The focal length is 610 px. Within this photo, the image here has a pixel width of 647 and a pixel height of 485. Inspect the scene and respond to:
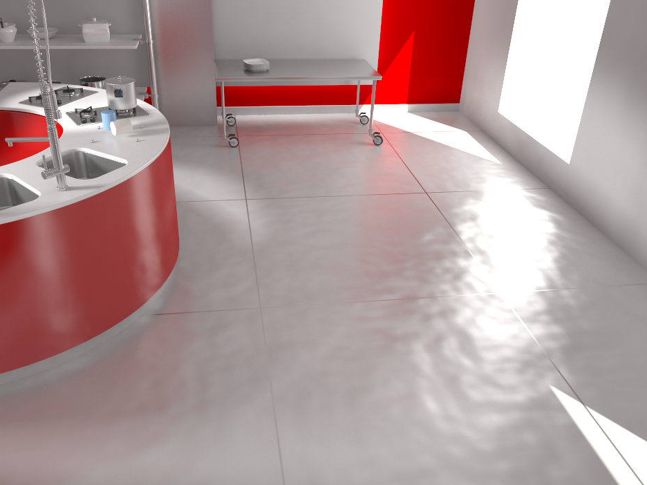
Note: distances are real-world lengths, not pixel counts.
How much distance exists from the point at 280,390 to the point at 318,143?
11.6 ft

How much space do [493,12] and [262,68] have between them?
2428 millimetres

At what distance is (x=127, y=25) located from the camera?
231 inches

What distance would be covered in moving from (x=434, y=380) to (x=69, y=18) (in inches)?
192

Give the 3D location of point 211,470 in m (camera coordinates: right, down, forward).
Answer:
(-0.47, 0.96, 2.58)

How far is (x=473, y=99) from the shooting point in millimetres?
6791

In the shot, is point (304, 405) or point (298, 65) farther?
point (298, 65)

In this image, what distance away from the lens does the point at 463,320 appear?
11.8 feet

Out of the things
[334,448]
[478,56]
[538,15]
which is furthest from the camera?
[478,56]

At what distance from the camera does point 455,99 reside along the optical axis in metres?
7.14

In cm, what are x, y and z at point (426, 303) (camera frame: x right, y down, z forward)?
(62, 37, 372)

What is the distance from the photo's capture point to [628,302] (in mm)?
3816

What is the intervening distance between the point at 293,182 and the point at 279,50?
1.78 m

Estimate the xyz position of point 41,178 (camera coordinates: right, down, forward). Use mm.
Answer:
(-1380, -313, 2976)

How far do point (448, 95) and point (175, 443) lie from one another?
5524 mm

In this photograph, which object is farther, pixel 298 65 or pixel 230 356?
pixel 298 65

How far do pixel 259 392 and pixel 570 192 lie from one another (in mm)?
3269

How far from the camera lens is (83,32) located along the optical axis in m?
5.43

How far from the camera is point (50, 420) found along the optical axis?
278 centimetres

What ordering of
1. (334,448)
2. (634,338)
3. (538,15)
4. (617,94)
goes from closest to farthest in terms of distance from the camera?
(334,448) → (634,338) → (617,94) → (538,15)

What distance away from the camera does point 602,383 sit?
3161 mm

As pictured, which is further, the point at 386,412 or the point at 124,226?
the point at 124,226

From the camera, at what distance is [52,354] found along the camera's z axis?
3.01m
